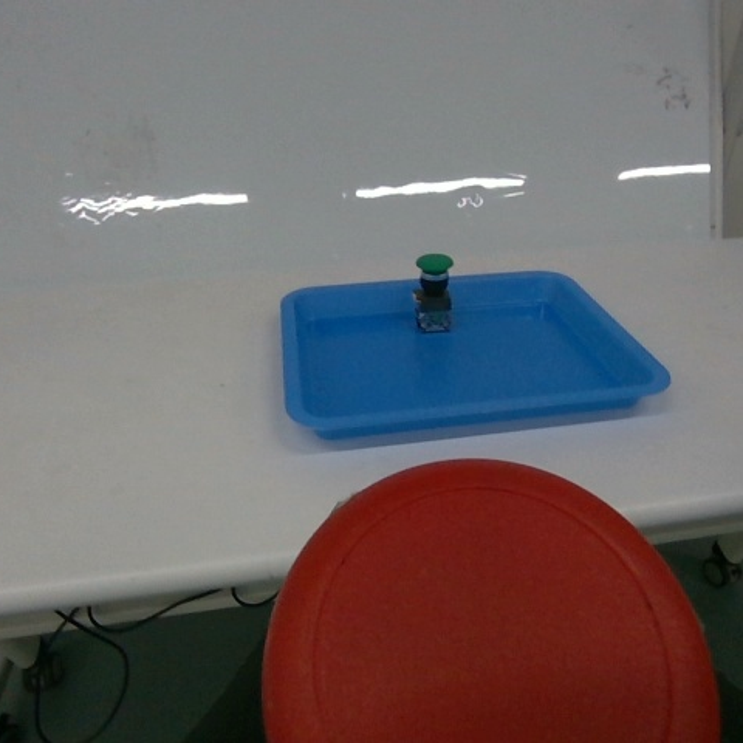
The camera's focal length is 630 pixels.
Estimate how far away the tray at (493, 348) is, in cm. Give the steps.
Physical span ~ 33.0 cm
Edge pixels: (284, 365), (634, 338)
Apparent span = sqrt((634 - 284)**2 + (365 - 338)**2) = 351 px
Depth = focal length * physical span / apparent span = 630 * 33.0 / 351 = 59.2 cm
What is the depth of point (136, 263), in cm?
81.2
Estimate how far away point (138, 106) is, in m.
0.777
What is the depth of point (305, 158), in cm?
81.6
